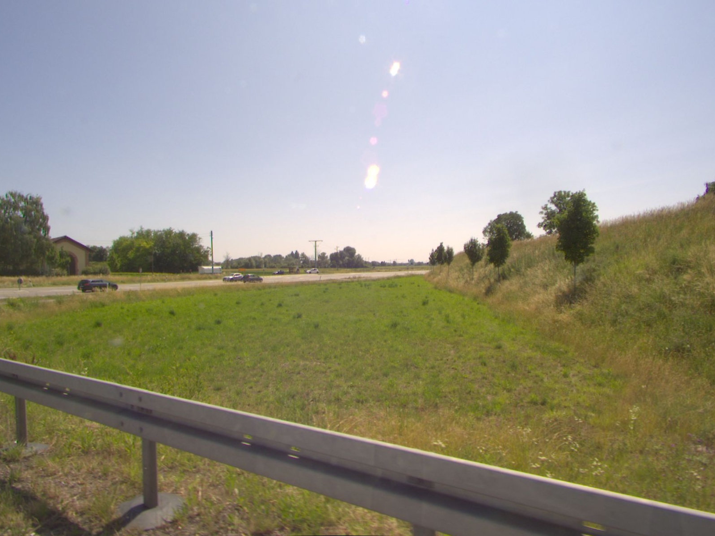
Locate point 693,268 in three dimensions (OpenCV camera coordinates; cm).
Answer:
(1311, 2, 1776)

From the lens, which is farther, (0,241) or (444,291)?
(0,241)

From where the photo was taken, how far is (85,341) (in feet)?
65.7

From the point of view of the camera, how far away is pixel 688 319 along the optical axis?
48.2 ft

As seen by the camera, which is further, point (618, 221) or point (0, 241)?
point (0, 241)

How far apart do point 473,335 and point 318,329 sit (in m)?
8.33

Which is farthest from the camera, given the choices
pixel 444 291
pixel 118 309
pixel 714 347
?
pixel 444 291

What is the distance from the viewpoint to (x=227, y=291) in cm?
5675

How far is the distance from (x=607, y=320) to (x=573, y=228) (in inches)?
300

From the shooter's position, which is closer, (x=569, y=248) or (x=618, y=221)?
(x=569, y=248)

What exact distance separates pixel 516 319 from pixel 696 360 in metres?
12.5

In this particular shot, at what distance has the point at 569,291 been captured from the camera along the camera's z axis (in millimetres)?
24955

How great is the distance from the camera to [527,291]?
30.5 meters

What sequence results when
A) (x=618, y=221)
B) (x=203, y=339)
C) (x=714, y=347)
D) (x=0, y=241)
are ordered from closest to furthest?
(x=714, y=347), (x=203, y=339), (x=618, y=221), (x=0, y=241)

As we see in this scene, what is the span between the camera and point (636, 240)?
2684 centimetres

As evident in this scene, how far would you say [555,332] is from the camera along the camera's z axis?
68.0ft

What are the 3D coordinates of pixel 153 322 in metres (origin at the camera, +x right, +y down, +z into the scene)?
(-13.32, 3.42, 28.03)

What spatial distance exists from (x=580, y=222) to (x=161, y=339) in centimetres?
2317

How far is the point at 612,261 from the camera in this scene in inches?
990

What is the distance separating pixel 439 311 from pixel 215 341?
17.1 m

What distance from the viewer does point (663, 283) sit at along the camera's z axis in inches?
690

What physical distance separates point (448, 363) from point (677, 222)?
17347 mm

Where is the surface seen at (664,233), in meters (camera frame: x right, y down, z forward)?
(16.78, -1.80, 24.86)
